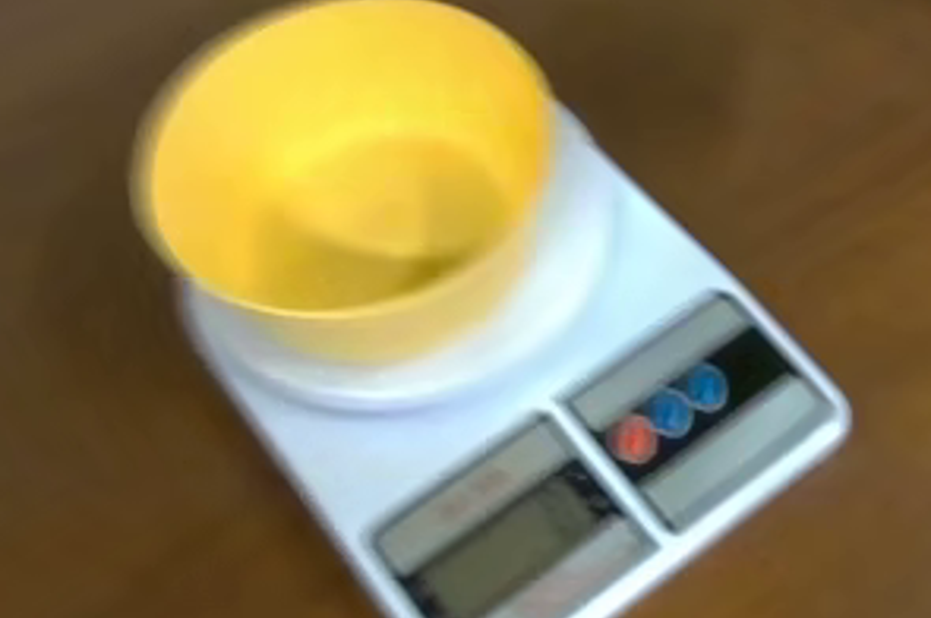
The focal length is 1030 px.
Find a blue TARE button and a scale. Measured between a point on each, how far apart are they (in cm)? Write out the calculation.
Blue TARE button: at (702, 383), depth ≈ 32.8 cm
Scale: at (528, 468), depth ≈ 31.6 cm
Offset in the image plane ≈ 6.1 cm
Depth offset = 32.8 - 31.6 = 1.2 cm
Distance = sqrt(offset in the image plane^2 + depth offset^2) = sqrt(6.1^2 + 1.2^2) = 6.2 cm
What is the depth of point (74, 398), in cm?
36.1
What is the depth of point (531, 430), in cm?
32.0
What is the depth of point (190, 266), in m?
0.287
